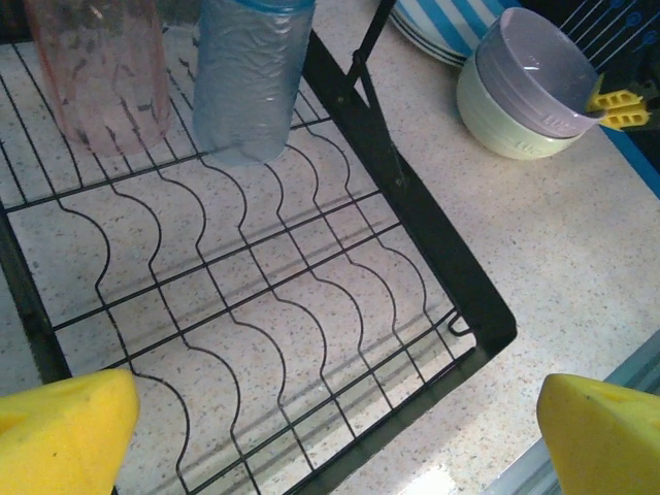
Which object, the point at (29, 361) or the point at (382, 207), has more distance to the camera?
point at (382, 207)

Quick check: how far is the point at (29, 361) from the point at (382, 207)? I need it in inches.
12.0

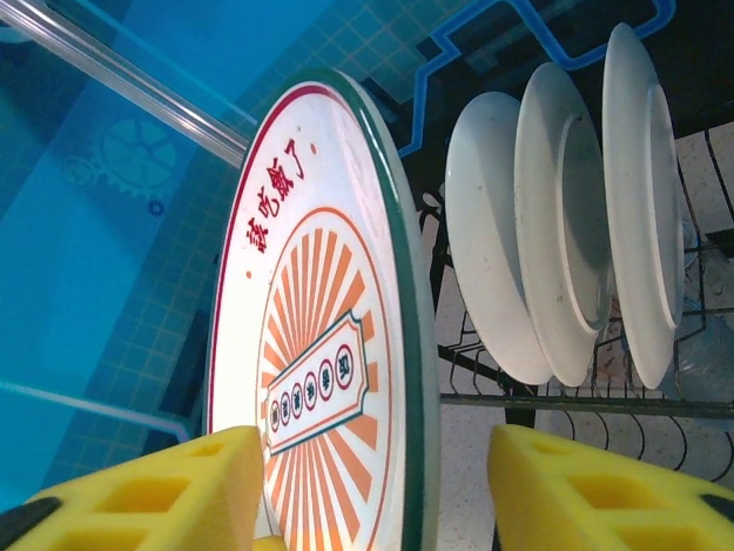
Which object, the point at (724, 166) or the point at (186, 86), has more distance to the camera?
point at (186, 86)

Quick check: how far is the point at (724, 166) from the point at (31, 167)? I need it in inches.
36.2

